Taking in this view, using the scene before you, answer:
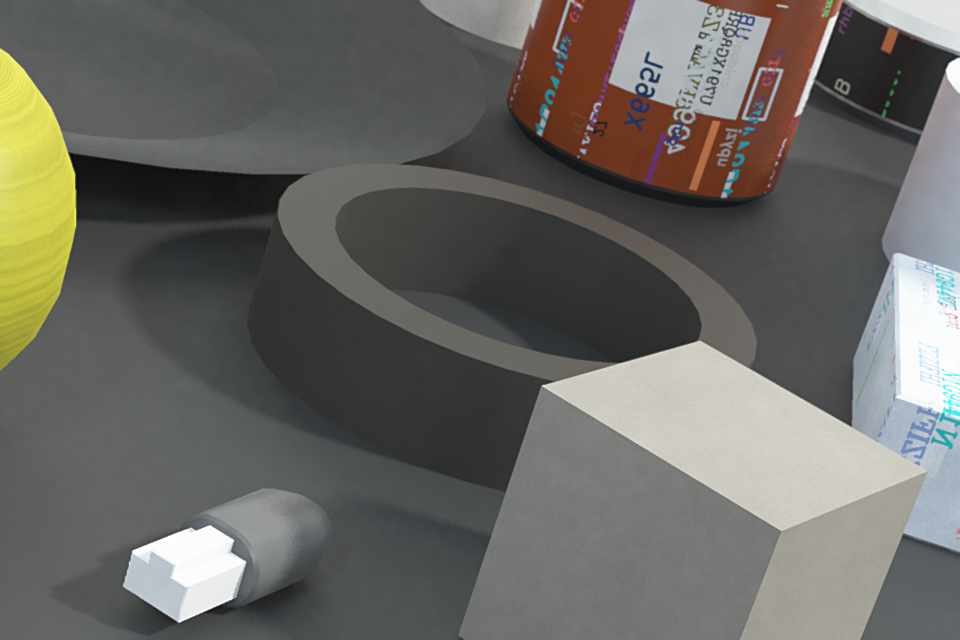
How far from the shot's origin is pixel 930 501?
1.703ft

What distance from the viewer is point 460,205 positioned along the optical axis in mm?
558

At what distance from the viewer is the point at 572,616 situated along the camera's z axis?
0.421 meters

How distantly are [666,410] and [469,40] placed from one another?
1.092ft

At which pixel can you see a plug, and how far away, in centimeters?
(231,554), 41.7 centimeters

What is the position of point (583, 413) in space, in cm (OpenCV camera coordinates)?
(1.6, 1.5, 41.4)

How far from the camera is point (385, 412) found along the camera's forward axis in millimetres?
488

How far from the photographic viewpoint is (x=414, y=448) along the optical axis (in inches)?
19.21

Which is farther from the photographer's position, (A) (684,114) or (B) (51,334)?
(A) (684,114)

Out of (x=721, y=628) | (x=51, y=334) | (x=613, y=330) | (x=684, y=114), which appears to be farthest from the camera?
(x=684, y=114)

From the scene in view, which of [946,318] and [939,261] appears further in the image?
[939,261]

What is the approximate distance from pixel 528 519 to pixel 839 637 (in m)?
0.057

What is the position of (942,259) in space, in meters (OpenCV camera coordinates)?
(0.114, -0.015, 0.653)

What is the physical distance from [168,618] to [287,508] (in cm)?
2.8

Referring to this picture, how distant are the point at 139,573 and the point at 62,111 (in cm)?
20.3

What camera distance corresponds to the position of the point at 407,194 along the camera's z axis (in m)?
0.550

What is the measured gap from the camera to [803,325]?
2.013 feet

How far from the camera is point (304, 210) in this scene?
0.521m
